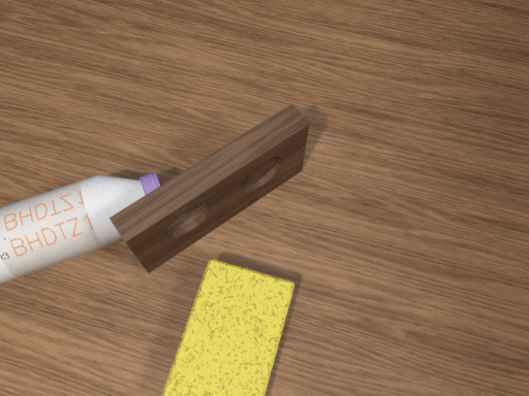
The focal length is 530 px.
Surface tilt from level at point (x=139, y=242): 90 degrees
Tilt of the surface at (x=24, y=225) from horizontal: 8 degrees
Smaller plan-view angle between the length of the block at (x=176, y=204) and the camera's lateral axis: 36 degrees
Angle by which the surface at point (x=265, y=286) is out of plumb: 90 degrees
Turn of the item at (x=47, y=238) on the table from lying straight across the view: 21 degrees
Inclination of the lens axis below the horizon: 67 degrees
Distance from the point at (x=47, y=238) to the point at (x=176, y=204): 10 centimeters
